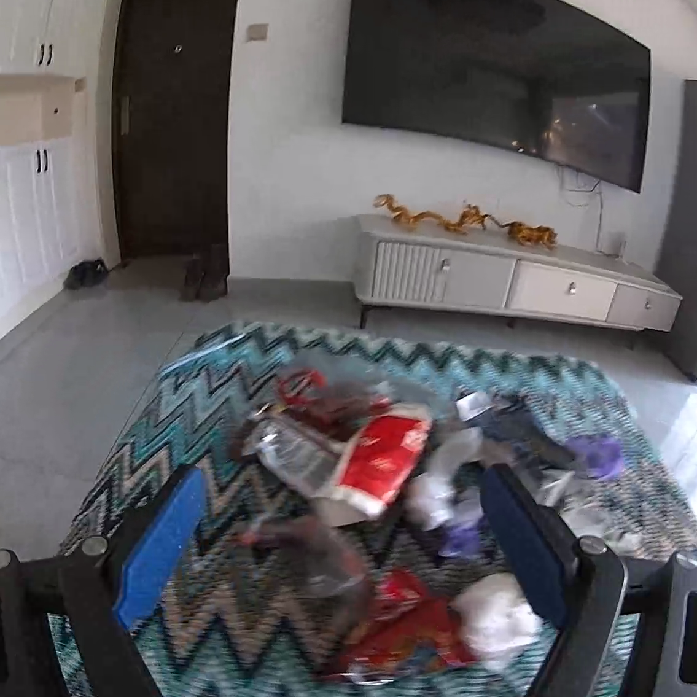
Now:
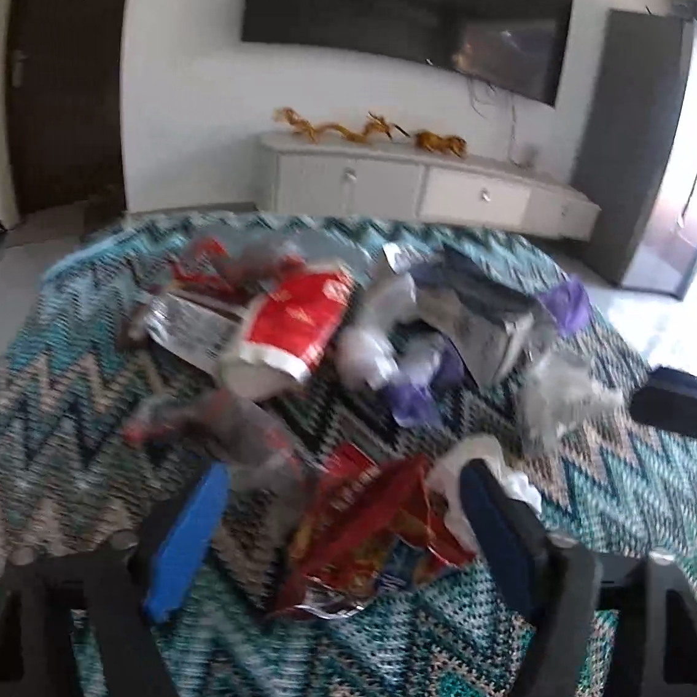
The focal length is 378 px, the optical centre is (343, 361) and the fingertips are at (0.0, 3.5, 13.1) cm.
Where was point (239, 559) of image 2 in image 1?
[311, 636]
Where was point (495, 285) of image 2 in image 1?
[548, 441]
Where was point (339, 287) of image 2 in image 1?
[417, 436]
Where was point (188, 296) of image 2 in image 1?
[292, 424]
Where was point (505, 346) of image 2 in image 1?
[543, 498]
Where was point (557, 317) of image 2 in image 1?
[597, 468]
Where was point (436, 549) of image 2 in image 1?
[448, 653]
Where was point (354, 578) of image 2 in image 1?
[387, 661]
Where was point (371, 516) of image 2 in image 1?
[406, 626]
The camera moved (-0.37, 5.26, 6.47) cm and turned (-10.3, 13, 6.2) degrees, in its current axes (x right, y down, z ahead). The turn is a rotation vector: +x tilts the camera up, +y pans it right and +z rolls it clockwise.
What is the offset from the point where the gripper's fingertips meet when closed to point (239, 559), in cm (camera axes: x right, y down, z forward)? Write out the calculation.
In image 1: (311, 636)
Lens distortion: too large to triangulate
Depth by eye ≈ 14.7 cm
Right of the camera ≈ -4.6 cm
Down from the camera ≈ 8.8 cm
Offset = (right, down, depth) - fingertips = (-4.6, 8.8, 14.7) - (0.0, 3.5, 13.1) = (-4.6, 5.3, 1.6) cm
Between the fingers? no
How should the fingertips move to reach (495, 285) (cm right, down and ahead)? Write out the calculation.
In image 1: (548, 441)
Lens distortion: too large to triangulate
Depth by eye ≈ 25.4 cm
Right of the camera ≈ 11.0 cm
Down from the camera ≈ -5.5 cm
Offset = (right, down, depth) - fingertips = (11.0, -5.5, 25.4) - (0.0, 3.5, 13.1) = (11.0, -9.0, 12.3) cm
Between the fingers? no
